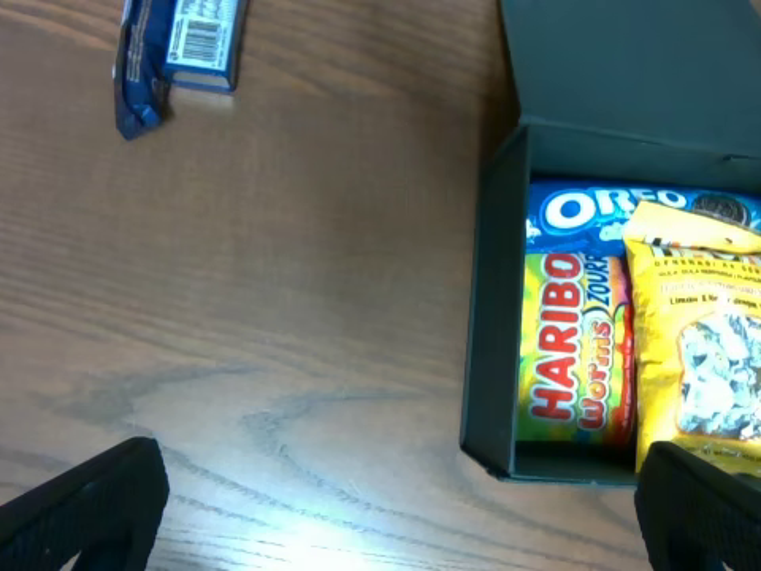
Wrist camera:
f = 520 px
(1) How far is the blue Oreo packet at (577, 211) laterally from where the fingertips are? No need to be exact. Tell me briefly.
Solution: 11 centimeters right, more or less.
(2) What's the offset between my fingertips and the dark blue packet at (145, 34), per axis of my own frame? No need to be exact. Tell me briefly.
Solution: Head 15 centimeters left, 7 centimeters up and 27 centimeters forward.
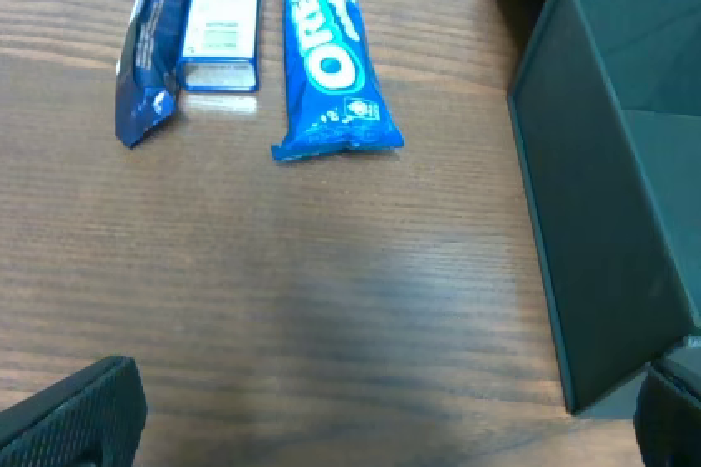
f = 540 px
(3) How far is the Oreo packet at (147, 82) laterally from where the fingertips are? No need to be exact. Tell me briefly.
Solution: 11 centimeters left, more or less.
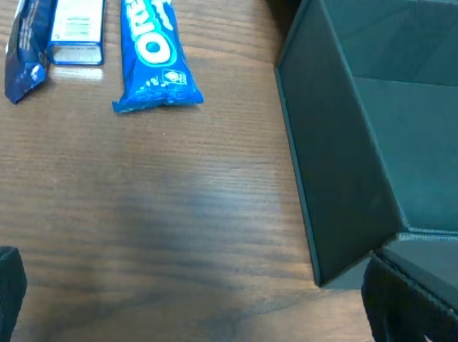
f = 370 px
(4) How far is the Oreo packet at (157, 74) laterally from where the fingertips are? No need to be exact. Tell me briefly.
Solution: 2 centimeters left, more or less.
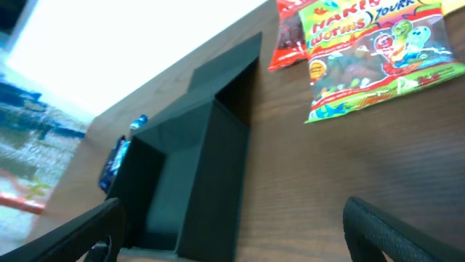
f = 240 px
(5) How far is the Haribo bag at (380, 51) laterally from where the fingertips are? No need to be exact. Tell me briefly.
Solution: 16 centimeters right, more or less.
